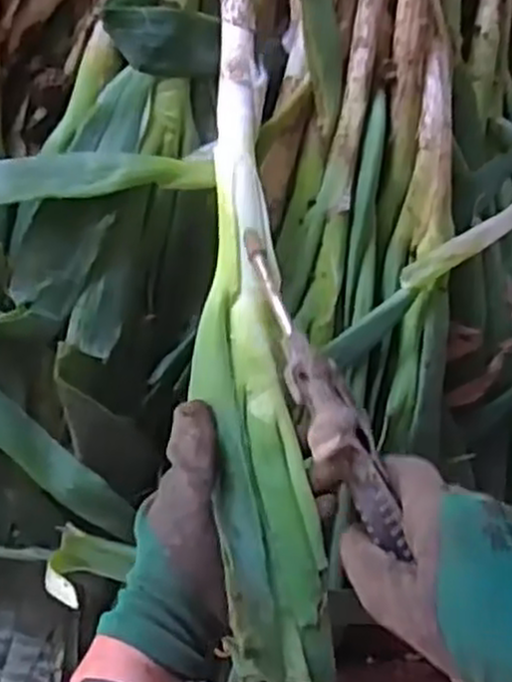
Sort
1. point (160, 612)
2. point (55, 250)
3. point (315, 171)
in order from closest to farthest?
point (160, 612) < point (55, 250) < point (315, 171)

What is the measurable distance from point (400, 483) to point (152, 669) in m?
0.160

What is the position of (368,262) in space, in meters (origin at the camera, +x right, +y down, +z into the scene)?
(0.089, -0.063, 0.621)

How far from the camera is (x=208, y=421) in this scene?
1.535 ft

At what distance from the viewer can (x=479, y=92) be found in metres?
0.705

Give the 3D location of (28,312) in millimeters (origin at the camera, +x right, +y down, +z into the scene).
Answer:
(-157, -20, 539)

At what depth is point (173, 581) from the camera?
42.2 cm

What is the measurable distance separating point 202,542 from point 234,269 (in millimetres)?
178

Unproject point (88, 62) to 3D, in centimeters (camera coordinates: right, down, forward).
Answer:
(-12.2, -20.3, 56.8)

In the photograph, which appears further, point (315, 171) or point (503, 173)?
point (503, 173)

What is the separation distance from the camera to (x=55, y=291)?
0.545 m

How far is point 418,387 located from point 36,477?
0.985ft

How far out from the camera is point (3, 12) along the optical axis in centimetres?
56.9

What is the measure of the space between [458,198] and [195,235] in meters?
0.235

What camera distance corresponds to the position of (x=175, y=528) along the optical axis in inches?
16.84

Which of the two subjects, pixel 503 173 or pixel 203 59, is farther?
pixel 503 173

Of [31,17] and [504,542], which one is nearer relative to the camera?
[504,542]

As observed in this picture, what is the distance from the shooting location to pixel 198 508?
0.435 metres

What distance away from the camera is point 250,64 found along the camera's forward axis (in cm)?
56.6

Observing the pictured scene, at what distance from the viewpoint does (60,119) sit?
1.909 ft

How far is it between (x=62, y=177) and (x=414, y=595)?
357 millimetres

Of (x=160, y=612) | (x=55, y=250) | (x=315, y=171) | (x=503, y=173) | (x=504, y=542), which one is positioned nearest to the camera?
(x=504, y=542)

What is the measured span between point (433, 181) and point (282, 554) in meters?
0.331
